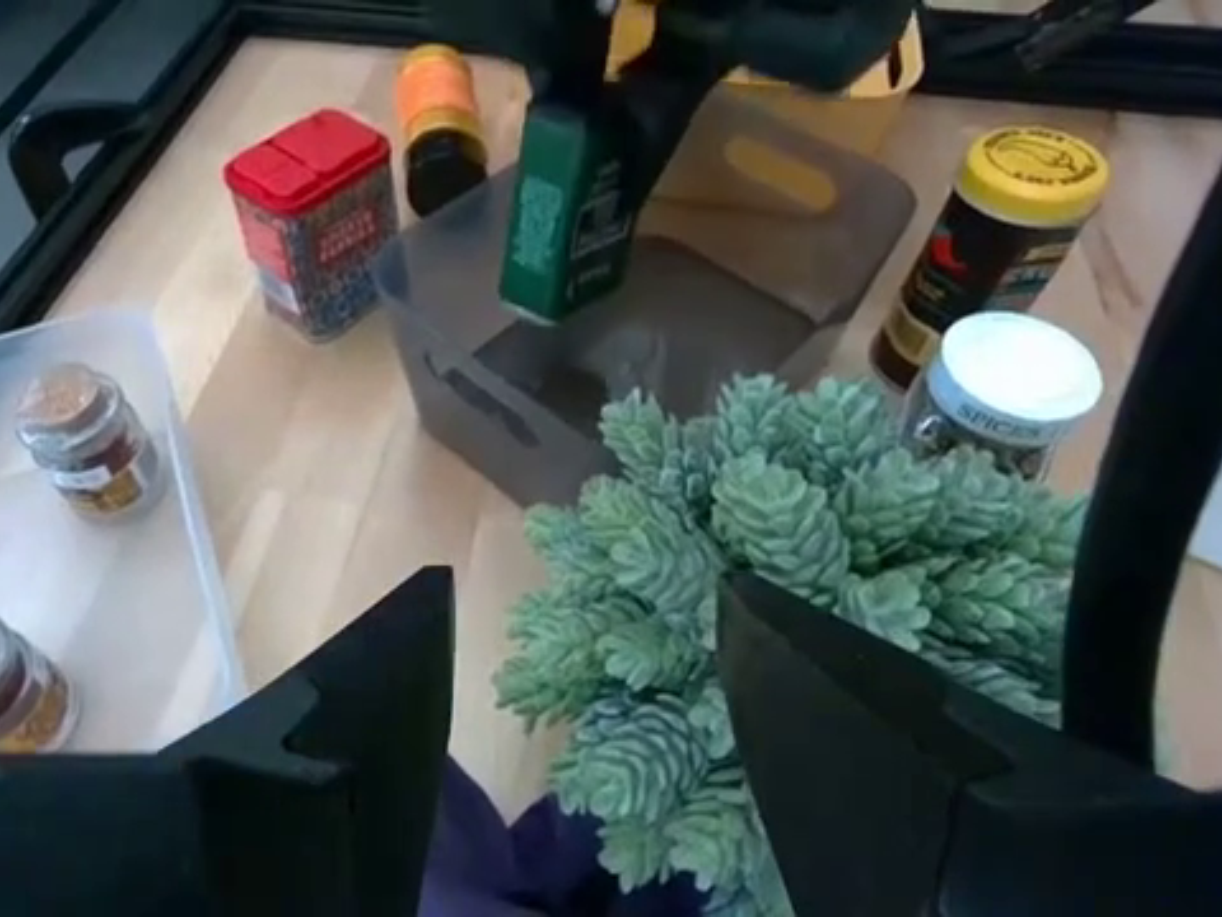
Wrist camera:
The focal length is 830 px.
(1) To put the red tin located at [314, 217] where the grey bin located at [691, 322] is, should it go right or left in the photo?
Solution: right
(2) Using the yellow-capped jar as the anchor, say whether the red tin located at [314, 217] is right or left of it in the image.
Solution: left
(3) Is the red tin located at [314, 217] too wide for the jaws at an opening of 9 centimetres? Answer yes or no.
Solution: no
